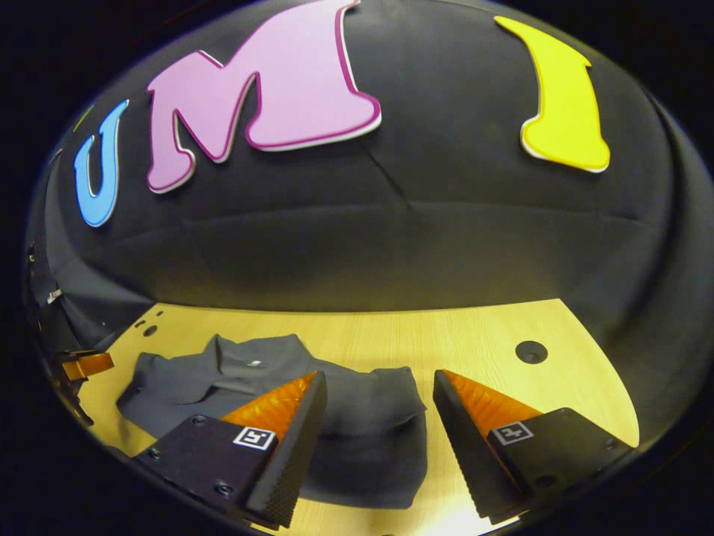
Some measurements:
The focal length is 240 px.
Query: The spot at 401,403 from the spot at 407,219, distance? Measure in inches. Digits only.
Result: 9.8
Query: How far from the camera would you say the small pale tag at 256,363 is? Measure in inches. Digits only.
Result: 12.9
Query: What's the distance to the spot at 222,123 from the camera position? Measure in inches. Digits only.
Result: 7.9
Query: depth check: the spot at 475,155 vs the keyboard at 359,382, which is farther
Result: No keyboard in view.
